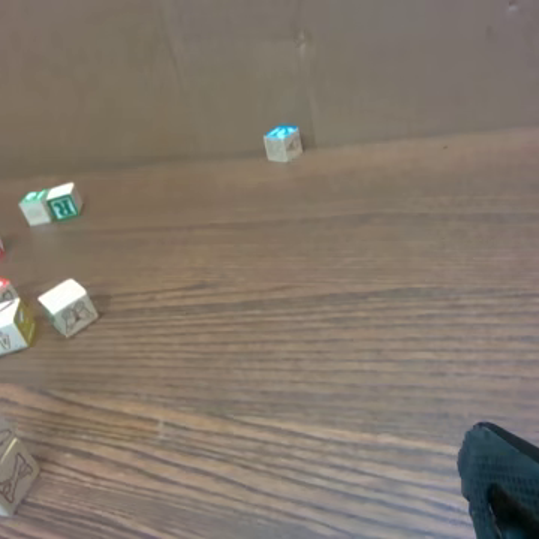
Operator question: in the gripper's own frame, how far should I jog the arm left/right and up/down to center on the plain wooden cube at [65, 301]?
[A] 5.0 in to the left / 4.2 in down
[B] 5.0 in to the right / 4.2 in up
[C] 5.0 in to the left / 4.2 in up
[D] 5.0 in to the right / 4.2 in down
A
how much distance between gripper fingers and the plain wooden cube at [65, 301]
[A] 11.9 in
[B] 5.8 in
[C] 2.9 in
A
